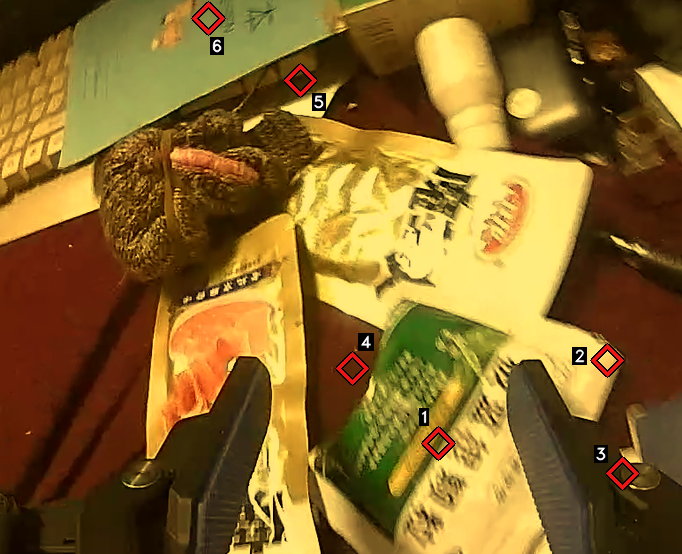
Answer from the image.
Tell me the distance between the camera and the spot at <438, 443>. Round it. 13 centimetres.
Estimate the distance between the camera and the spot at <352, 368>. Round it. 17 centimetres.
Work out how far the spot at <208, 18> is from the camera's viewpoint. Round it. 25 centimetres.
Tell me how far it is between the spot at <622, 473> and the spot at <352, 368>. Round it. 10 centimetres.
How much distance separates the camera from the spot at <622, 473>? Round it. 8 centimetres.
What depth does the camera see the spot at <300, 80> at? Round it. 25 centimetres.
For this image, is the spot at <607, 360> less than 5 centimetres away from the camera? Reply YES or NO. NO.
